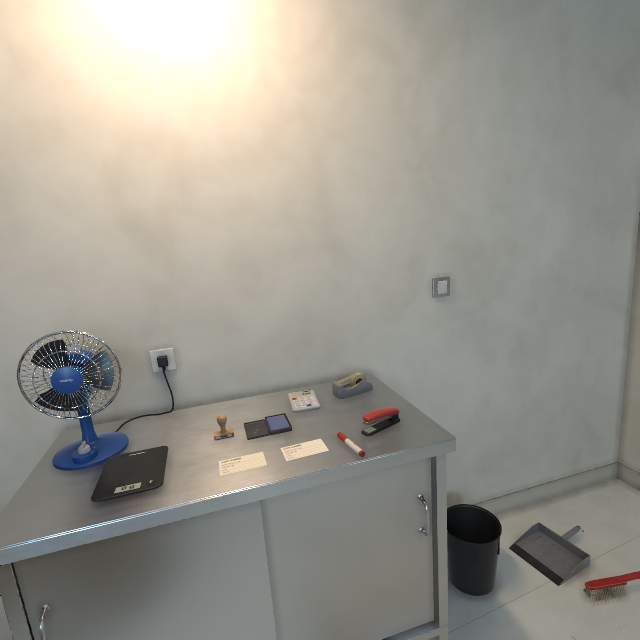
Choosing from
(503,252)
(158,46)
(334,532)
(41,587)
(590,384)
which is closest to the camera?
(41,587)

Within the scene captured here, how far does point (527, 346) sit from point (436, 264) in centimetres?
67.4

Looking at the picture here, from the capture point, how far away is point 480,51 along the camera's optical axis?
1.621 m

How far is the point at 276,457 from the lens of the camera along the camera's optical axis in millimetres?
1137

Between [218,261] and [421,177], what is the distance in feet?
2.931

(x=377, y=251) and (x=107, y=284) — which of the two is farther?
(x=377, y=251)

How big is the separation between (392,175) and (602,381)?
163.1 centimetres

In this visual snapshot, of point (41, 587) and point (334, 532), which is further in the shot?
point (334, 532)

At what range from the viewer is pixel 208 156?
55.28 inches

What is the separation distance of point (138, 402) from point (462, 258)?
1460 millimetres

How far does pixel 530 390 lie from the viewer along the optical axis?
2.022 meters

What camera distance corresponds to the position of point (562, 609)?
5.146ft

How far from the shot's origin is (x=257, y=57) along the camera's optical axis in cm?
139.2

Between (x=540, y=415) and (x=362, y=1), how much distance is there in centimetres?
202.8

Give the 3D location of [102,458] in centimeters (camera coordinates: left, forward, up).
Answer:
(64.1, 117.6, -40.8)

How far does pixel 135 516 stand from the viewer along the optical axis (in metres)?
0.940

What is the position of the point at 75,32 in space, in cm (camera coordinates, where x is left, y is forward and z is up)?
(75.6, 123.4, 88.9)

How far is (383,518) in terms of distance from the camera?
121.8 cm

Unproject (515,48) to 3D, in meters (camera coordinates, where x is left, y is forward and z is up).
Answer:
(-0.815, 1.662, 1.131)

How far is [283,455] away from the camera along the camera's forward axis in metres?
1.144

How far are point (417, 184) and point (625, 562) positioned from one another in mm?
1883

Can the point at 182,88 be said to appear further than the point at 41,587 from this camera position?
Yes

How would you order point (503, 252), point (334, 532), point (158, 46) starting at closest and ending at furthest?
point (334, 532)
point (158, 46)
point (503, 252)
